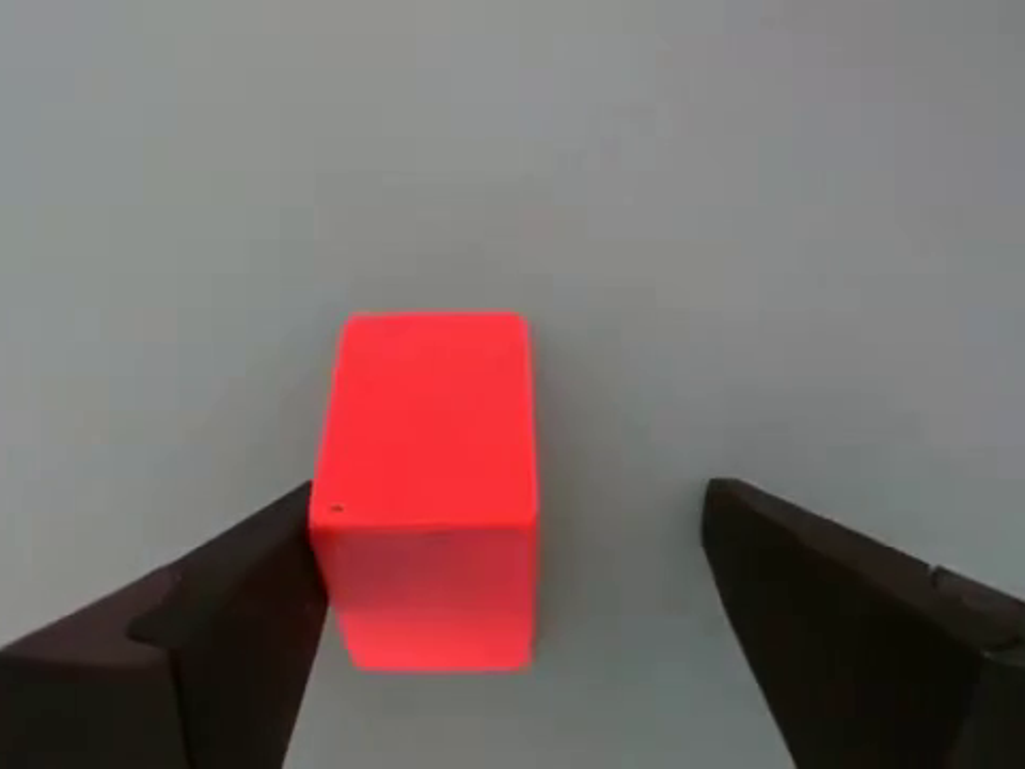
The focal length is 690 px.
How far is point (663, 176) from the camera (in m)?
0.107
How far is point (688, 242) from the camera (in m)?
0.107
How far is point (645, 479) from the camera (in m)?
0.108
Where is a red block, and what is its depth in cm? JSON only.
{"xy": [432, 462], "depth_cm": 8.6}
